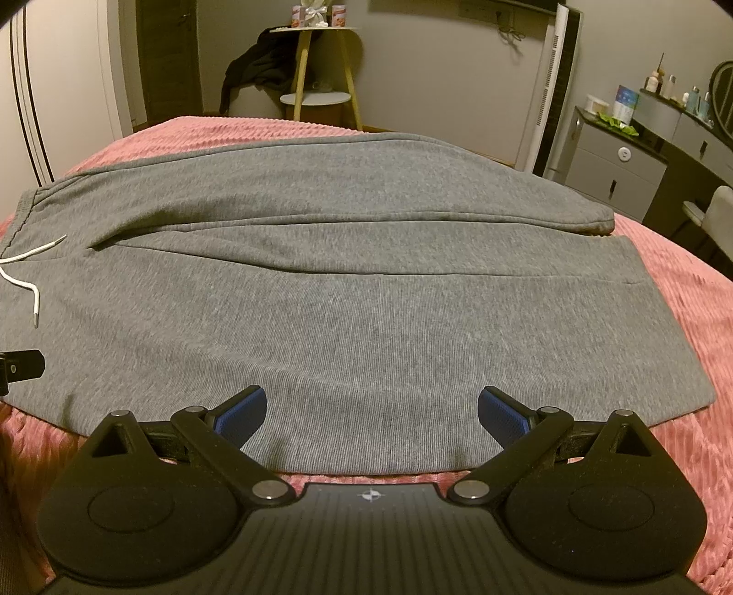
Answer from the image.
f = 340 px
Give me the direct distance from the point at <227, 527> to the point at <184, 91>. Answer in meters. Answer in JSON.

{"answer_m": 3.248}

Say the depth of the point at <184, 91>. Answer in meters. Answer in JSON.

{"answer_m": 2.159}

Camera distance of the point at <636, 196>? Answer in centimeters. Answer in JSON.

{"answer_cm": 103.3}

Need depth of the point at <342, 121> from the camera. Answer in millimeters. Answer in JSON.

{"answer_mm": 1876}

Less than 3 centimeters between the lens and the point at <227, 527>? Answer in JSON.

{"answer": false}

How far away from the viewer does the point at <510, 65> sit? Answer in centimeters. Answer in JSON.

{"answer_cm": 131.4}

